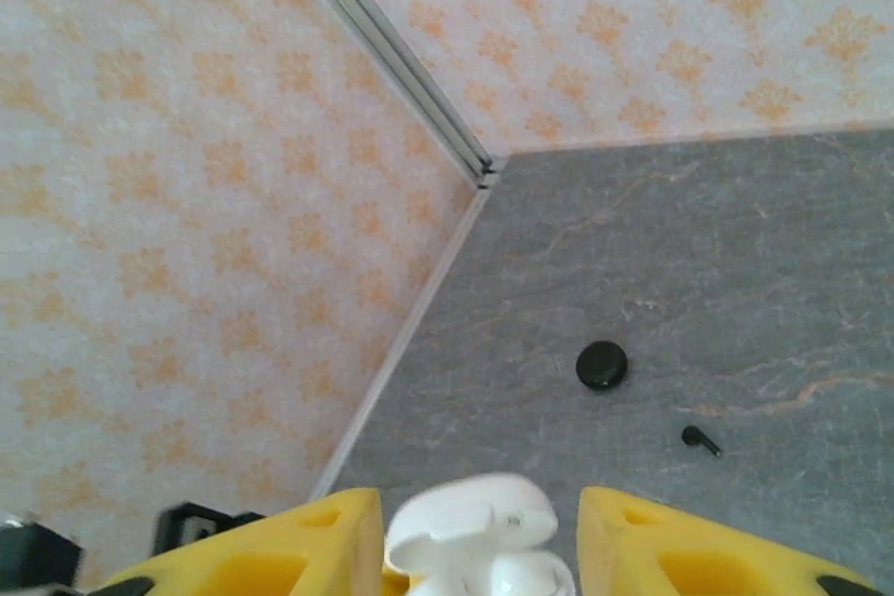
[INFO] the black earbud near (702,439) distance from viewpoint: 463 mm
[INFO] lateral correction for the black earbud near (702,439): Right
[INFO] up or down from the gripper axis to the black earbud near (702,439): Down
